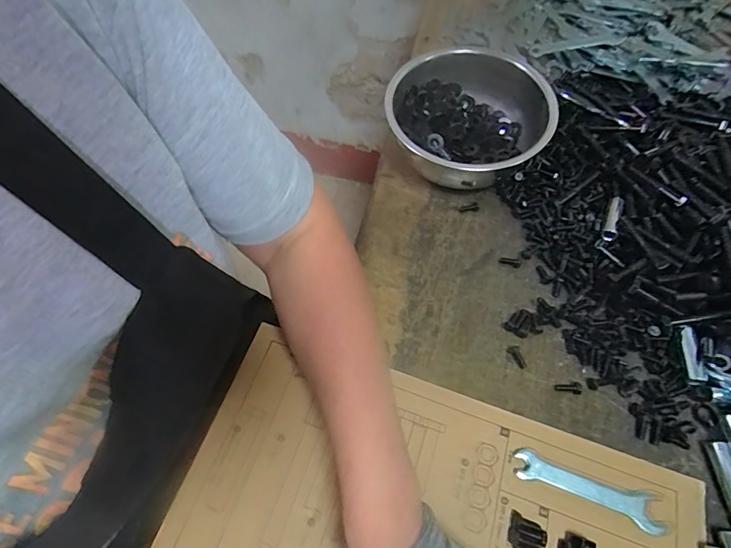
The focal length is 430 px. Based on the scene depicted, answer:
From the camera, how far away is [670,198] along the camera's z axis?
380 mm

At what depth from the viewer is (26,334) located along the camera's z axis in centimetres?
17.7

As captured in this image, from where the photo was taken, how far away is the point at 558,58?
1.581 feet

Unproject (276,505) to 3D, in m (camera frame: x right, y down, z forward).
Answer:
(-0.066, 0.169, 0.314)

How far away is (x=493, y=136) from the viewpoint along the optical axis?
1.488ft

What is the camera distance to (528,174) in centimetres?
44.2

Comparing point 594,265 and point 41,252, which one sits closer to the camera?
point 41,252

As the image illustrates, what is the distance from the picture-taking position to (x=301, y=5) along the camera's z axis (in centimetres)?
79.9

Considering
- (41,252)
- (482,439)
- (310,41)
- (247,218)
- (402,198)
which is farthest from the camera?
(310,41)

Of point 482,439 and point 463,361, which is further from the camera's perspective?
point 463,361

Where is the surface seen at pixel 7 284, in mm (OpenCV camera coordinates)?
(-136, 4, 161)

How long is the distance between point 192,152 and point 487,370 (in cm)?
28.8

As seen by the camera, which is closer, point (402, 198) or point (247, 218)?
point (247, 218)

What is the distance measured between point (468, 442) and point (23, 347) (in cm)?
29.5

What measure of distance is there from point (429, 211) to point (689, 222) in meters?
0.223

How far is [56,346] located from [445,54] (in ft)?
1.323

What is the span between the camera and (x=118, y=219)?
192 millimetres

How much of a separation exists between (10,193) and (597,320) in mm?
411

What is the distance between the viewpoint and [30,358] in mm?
182

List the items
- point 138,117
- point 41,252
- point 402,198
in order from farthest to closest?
point 402,198 → point 138,117 → point 41,252

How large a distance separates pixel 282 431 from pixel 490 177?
30.6 centimetres

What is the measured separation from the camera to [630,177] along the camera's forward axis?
15.69 inches

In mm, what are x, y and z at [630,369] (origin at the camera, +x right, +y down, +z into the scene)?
(222, 80, 366)
